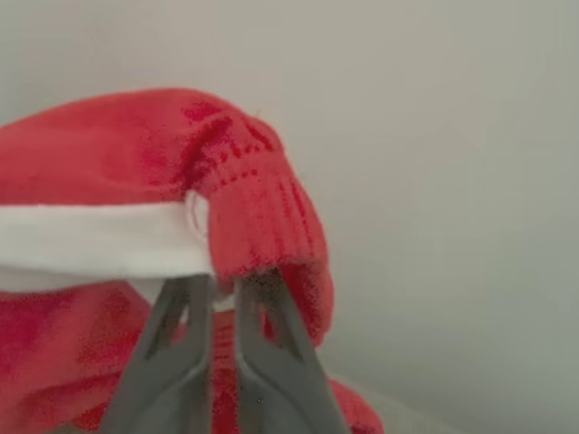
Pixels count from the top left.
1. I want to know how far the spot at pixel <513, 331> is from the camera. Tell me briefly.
0.338 m from the camera.
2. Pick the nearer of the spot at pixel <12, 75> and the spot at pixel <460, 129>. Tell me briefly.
The spot at pixel <460, 129> is in front.
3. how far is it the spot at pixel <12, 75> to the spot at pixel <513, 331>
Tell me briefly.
Approximately 0.328 m.
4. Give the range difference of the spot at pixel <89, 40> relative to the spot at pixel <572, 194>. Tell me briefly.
About 0.051 m further away.
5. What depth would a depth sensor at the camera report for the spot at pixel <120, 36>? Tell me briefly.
0.337 m.
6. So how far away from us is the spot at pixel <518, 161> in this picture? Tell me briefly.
Around 0.294 m.
